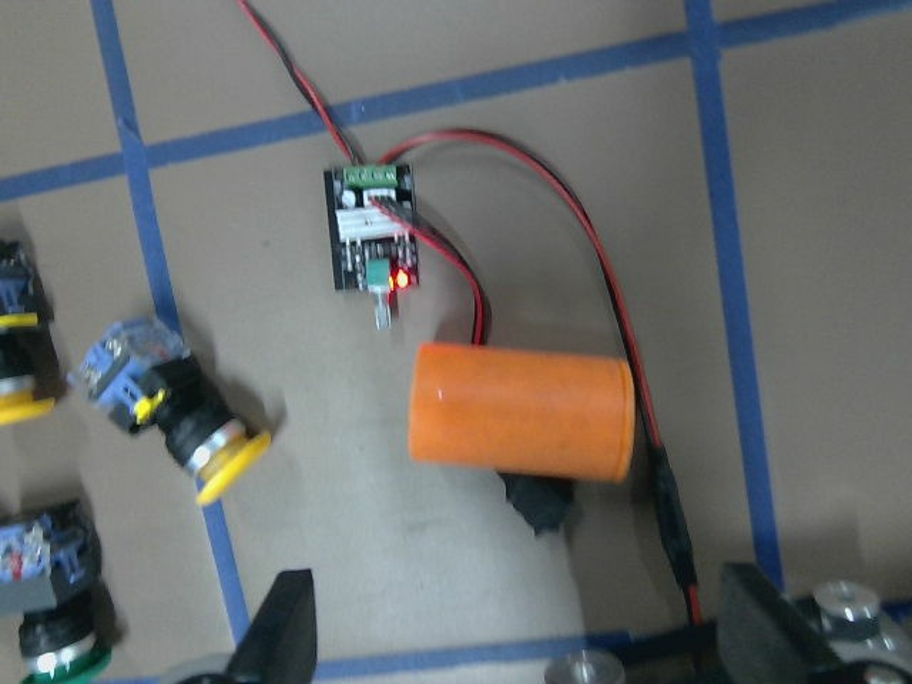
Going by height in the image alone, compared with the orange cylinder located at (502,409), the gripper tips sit lower.
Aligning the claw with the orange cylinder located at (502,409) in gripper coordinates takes 0.2 cm right and 2.5 cm up.
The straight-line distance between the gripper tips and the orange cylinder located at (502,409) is 8.6 cm.
